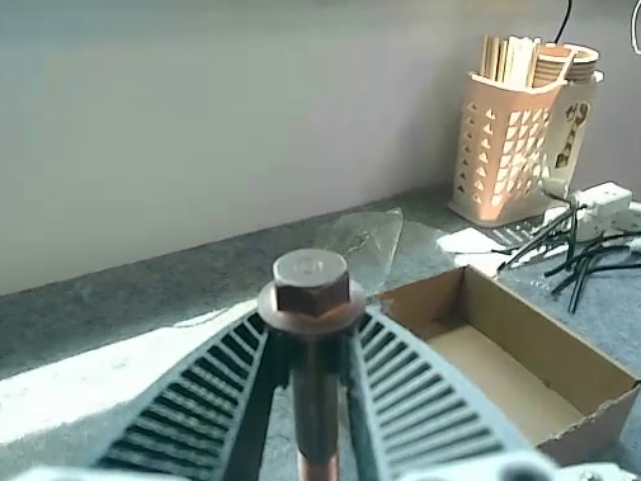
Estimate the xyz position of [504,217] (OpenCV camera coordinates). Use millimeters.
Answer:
(204, -25, 633)

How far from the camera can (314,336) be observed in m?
0.104

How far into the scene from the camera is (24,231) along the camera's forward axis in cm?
46.5

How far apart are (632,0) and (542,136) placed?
0.287 meters

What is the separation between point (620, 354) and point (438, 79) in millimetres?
348

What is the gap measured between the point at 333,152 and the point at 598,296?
0.955 ft

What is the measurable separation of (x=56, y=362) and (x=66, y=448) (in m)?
0.082

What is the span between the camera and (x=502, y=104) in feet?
1.852

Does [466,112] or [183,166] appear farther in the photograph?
[466,112]

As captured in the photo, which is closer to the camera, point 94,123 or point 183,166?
point 94,123

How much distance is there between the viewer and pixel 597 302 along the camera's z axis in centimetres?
50.9

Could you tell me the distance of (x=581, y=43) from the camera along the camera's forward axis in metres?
0.705

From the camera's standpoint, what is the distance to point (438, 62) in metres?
0.629

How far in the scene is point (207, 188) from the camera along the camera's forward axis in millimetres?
540

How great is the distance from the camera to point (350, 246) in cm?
55.6

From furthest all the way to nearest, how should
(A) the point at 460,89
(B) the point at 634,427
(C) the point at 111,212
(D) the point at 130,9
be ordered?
(A) the point at 460,89 → (C) the point at 111,212 → (D) the point at 130,9 → (B) the point at 634,427

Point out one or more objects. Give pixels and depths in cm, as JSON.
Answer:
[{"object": "bolt", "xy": [311, 296], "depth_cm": 10.2}, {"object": "box", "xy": [557, 353], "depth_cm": 39.5}]

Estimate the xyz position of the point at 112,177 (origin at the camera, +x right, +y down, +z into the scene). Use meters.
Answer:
(-0.175, -0.054, 0.484)
